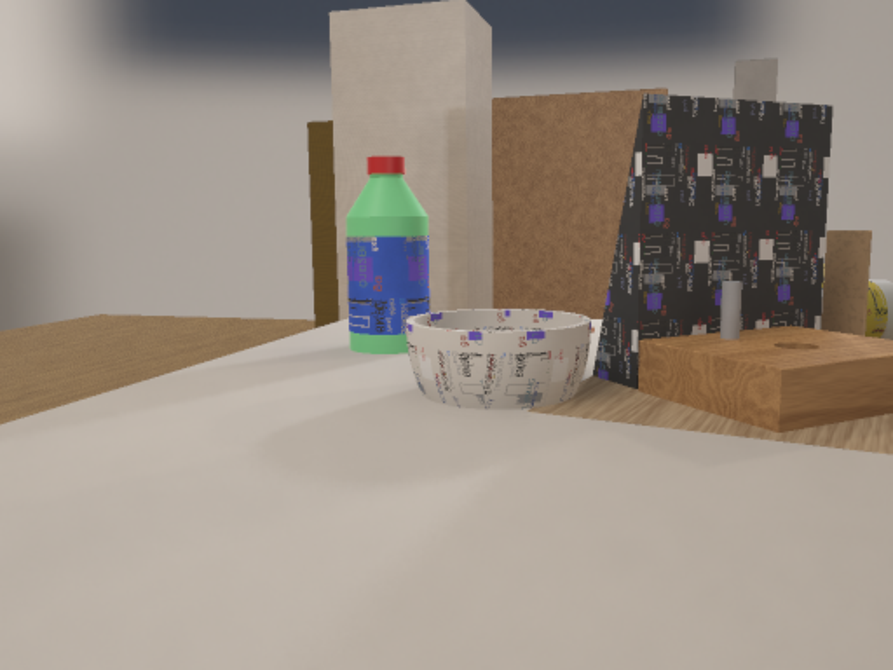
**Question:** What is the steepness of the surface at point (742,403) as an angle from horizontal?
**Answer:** Roughly 90°

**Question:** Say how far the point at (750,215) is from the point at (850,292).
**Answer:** Roughly 11.8 centimeters

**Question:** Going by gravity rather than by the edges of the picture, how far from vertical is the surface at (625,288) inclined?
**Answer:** Roughly 0°

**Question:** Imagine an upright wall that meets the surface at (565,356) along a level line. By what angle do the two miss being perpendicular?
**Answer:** Roughly 83°

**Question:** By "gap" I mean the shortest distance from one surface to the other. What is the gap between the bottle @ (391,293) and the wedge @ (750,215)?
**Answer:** Roughly 15.7 centimeters

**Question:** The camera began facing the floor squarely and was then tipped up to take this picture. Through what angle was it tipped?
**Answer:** Roughly 82°

